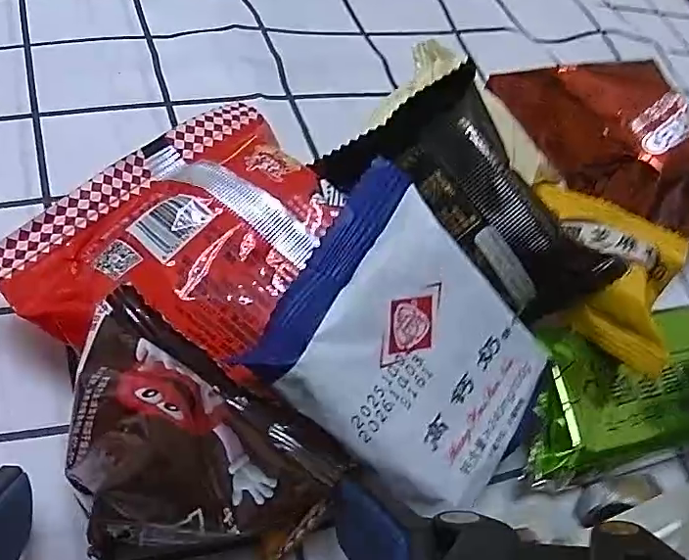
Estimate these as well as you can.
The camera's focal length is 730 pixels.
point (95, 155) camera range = 9 in
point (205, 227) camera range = 7 in
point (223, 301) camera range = 7 in
